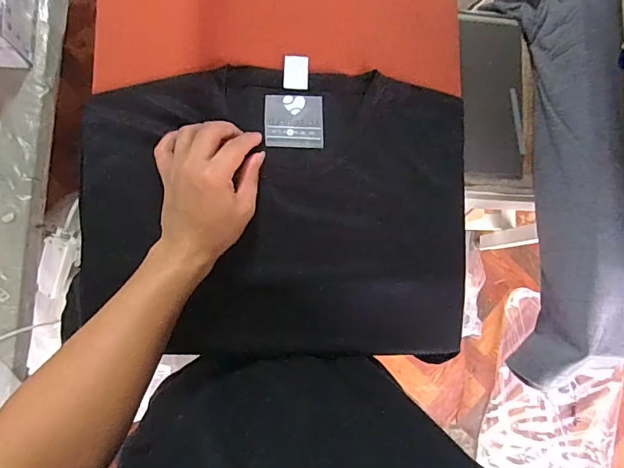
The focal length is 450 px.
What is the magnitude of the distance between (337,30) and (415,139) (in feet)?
0.498

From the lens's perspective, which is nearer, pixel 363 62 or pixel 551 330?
pixel 363 62

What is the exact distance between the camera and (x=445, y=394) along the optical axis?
1.438 meters

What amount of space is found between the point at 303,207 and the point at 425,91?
191 mm

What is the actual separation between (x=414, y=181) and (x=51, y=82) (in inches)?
20.37

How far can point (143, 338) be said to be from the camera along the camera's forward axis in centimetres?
37.2

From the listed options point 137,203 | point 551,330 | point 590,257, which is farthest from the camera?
point 551,330

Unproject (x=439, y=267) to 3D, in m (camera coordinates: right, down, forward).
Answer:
(0.144, 0.038, 0.515)

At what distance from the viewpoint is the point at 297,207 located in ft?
1.665

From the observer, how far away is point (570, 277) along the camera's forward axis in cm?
56.5

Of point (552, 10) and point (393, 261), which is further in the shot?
point (552, 10)

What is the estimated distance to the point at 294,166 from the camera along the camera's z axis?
1.646 ft

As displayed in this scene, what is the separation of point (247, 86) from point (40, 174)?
13.18 inches

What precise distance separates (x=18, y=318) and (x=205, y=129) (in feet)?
1.260

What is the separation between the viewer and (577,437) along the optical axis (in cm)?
149.8

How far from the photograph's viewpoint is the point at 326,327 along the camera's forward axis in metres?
0.513

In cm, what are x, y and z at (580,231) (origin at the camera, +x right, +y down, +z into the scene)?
(32.3, -0.3, 55.1)

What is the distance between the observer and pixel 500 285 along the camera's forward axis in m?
1.537

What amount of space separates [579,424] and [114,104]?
1.677 m

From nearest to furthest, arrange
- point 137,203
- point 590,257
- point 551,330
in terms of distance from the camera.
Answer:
point 137,203 < point 590,257 < point 551,330

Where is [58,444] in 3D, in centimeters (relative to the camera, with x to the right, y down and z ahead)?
(-17.4, 14.4, 30.8)

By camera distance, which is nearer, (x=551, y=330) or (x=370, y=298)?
(x=370, y=298)

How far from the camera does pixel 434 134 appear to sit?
1.696 feet
